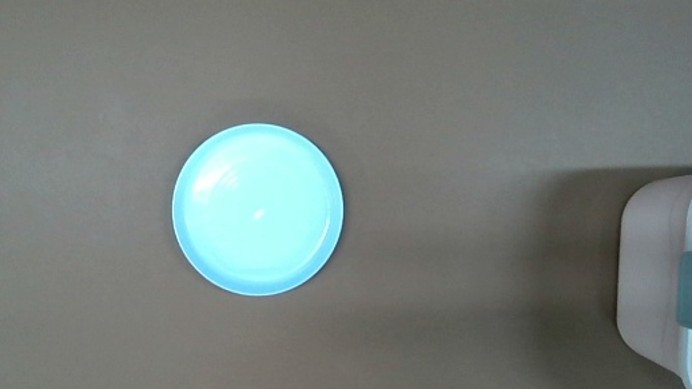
**How wide should I open the fingers to get around the empty light blue plate in m?**
0.187 m.

**How far is it from the empty light blue plate near (258, 207) over to the white lidded box near (663, 274) in m?**
0.401 m.

